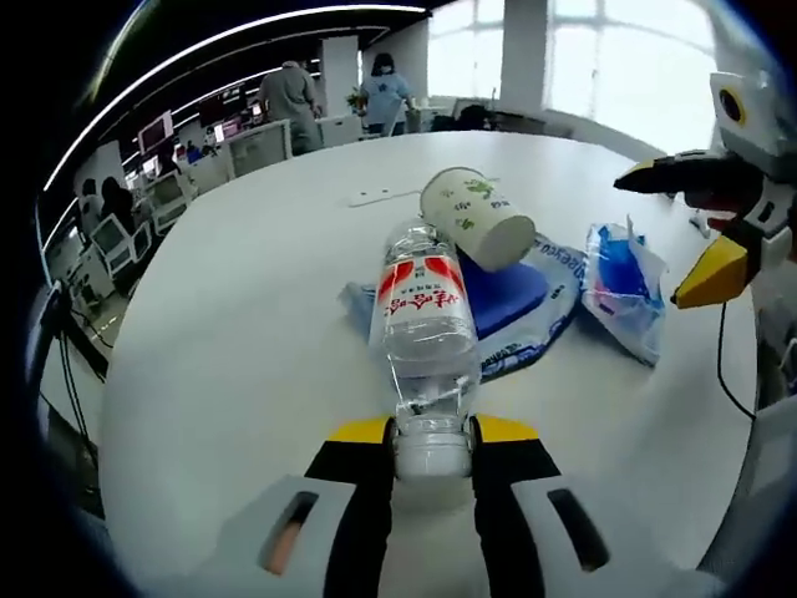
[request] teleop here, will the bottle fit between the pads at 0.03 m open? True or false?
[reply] false
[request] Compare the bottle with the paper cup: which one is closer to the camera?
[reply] the bottle
